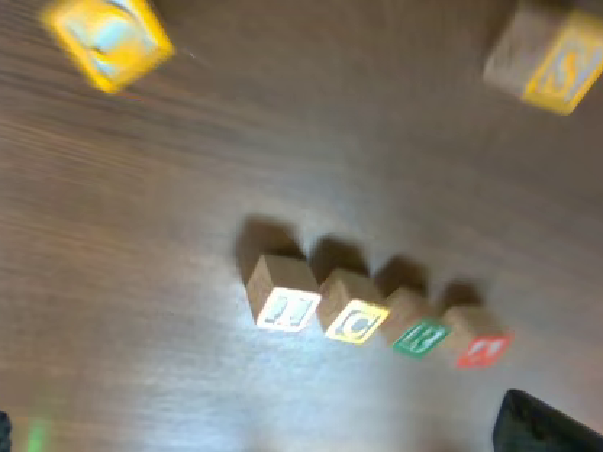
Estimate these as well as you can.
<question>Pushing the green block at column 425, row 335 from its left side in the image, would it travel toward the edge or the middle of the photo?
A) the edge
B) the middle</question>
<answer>A</answer>
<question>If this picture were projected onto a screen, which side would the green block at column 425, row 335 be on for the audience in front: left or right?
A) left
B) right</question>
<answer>B</answer>
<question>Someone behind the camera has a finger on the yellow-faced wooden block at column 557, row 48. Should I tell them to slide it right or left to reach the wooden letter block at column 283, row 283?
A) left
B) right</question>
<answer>A</answer>
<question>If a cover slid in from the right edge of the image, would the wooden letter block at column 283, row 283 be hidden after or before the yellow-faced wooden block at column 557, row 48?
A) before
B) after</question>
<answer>B</answer>
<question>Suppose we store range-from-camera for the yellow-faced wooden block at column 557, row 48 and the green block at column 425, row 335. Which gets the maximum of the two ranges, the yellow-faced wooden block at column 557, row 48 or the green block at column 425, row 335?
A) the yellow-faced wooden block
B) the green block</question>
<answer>B</answer>
